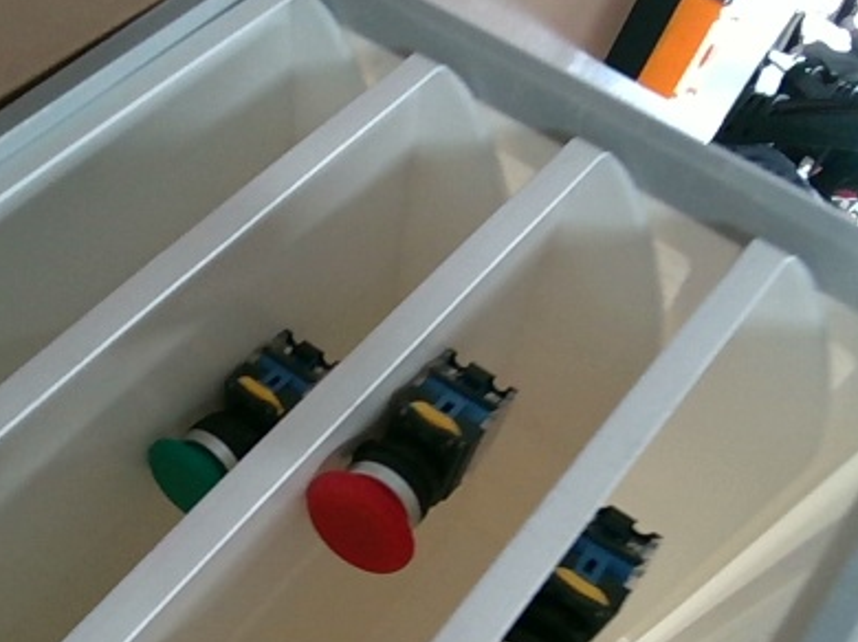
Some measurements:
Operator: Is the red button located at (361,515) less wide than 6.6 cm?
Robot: Yes
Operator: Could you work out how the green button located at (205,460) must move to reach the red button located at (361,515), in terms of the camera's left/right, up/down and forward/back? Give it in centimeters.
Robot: Right by 4.5 cm, down by 1.4 cm, back by 1.5 cm
